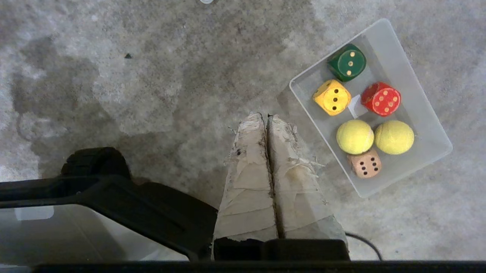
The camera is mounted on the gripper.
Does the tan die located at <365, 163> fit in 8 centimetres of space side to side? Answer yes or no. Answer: yes
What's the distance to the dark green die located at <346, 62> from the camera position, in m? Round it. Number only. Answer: 0.40
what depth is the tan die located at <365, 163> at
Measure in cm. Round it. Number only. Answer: 46
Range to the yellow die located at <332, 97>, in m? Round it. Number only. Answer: 0.42
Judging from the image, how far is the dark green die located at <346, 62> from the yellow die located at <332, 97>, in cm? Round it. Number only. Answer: 6
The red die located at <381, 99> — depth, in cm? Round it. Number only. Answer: 42
